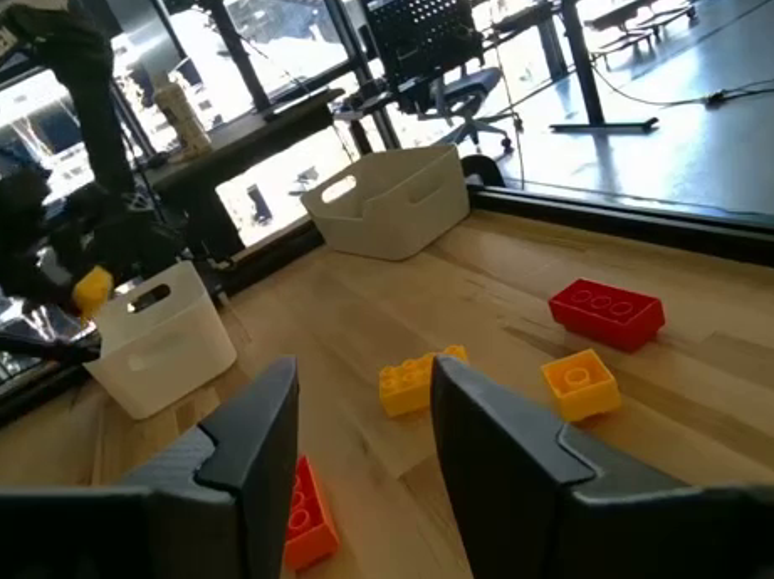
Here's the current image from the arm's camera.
### Turn the picture a quarter turn counterclockwise: would the small yellow-orange block @ (403, 378) be above or below the orange block @ (583, 385)?
Below

### If the small yellow-orange block @ (403, 378) got shoved away from the orange block @ (583, 385), would it move to the right from the camera's view?
No

